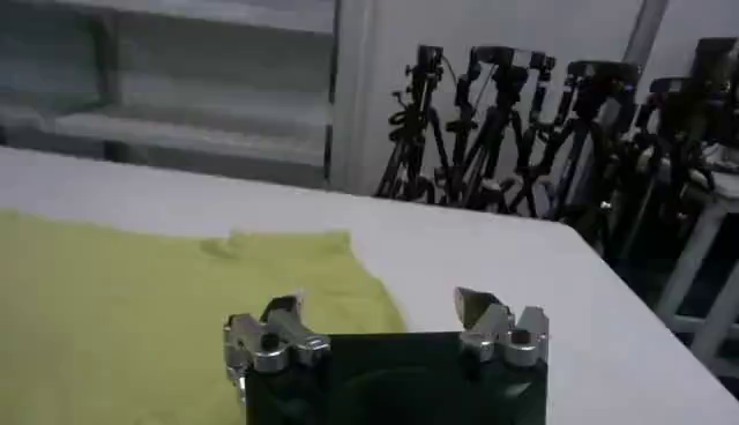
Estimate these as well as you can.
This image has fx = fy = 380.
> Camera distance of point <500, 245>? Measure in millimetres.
About 564 mm.
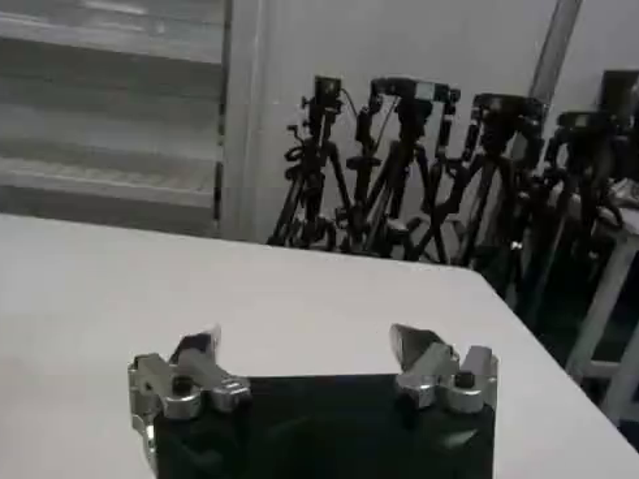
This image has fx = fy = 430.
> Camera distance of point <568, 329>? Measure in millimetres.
About 1510 mm.
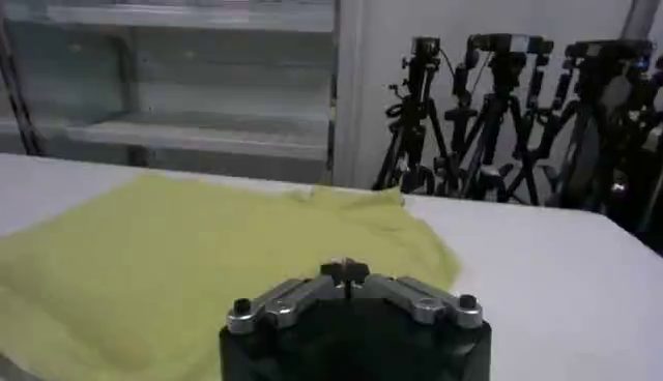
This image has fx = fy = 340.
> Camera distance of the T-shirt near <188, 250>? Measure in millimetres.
About 393 mm.
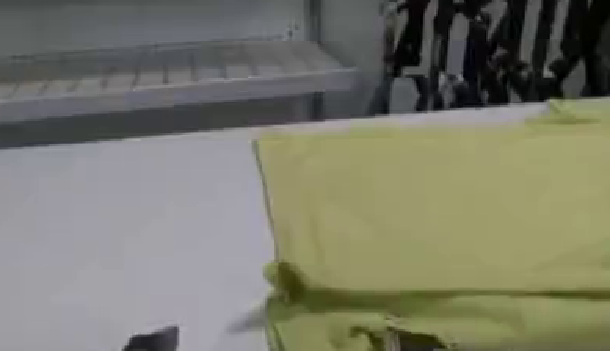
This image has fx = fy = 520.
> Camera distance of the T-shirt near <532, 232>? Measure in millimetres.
About 334 mm.
